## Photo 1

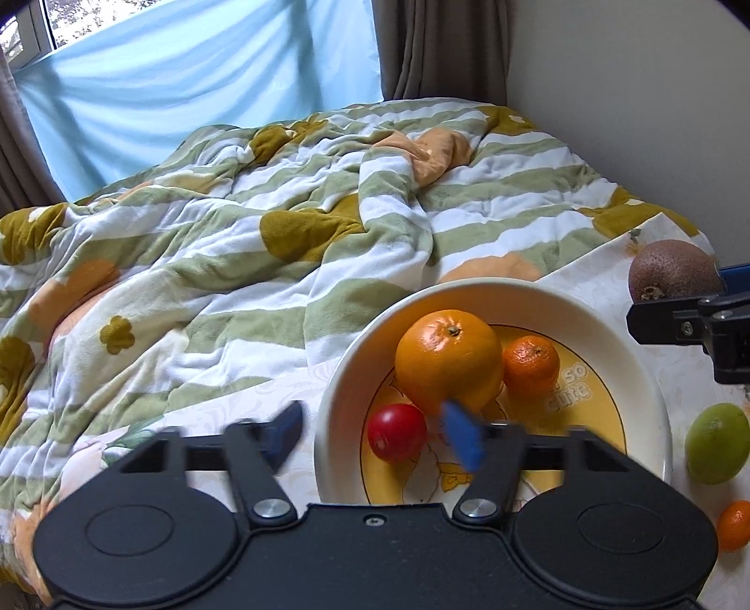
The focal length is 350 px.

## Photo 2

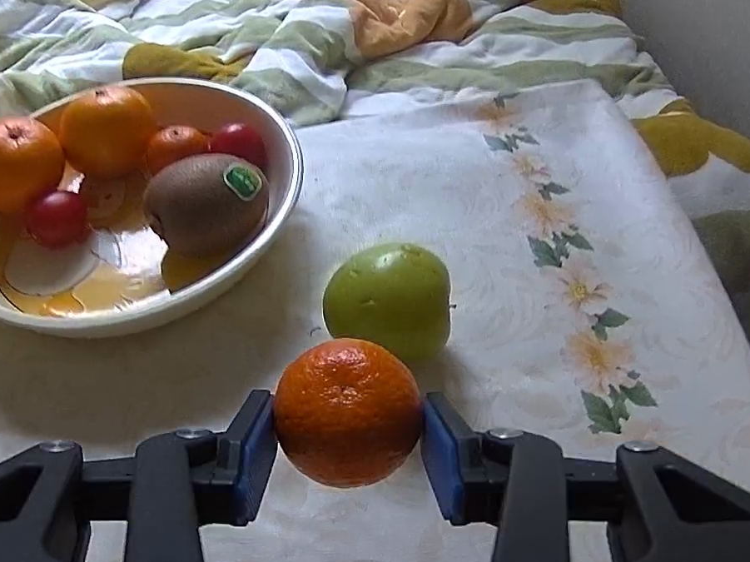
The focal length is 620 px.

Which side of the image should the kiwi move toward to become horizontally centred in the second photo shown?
right
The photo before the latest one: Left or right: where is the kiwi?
right
